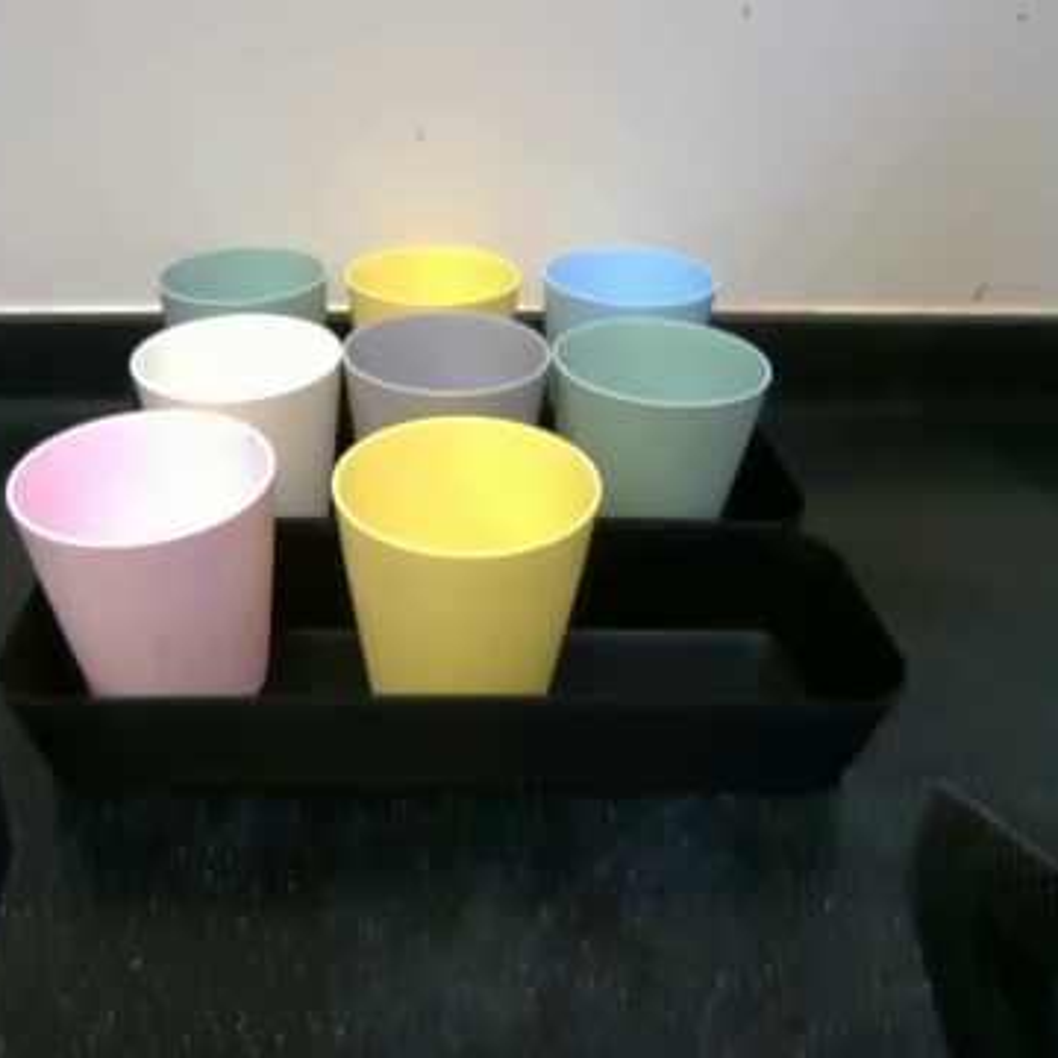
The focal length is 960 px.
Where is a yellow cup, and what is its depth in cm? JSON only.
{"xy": [465, 495], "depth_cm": 31.0}
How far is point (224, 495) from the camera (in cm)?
30.2
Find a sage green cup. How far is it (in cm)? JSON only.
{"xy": [653, 454], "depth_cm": 33.7}
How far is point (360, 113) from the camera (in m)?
0.445
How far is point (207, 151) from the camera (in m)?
0.465
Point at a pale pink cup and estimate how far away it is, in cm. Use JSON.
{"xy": [139, 495], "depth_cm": 30.1}
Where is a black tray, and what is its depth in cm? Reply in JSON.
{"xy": [733, 665], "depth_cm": 33.9}
